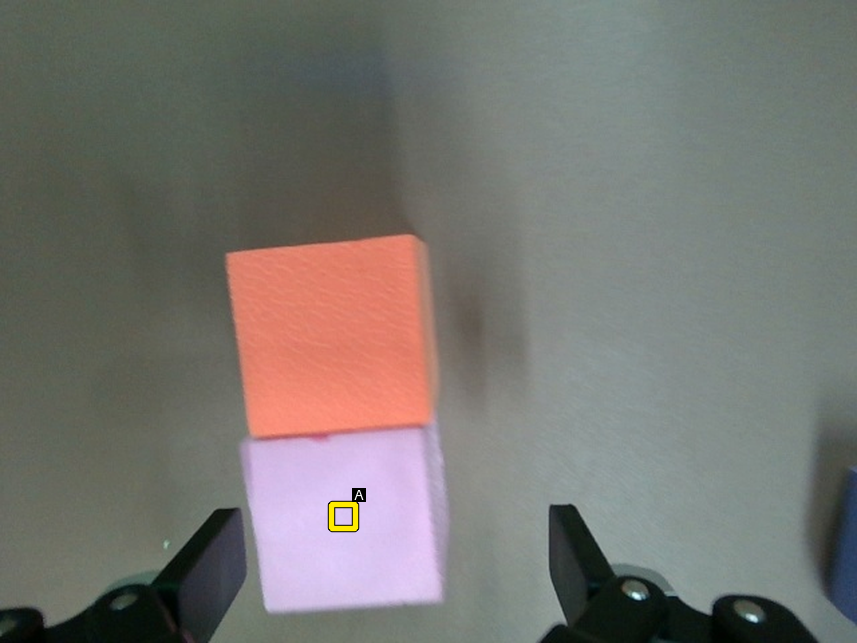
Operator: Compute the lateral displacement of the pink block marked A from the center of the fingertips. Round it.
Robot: From here, 0.02 meters left.
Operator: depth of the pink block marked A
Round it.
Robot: It's roughly 0.17 meters from the lens.
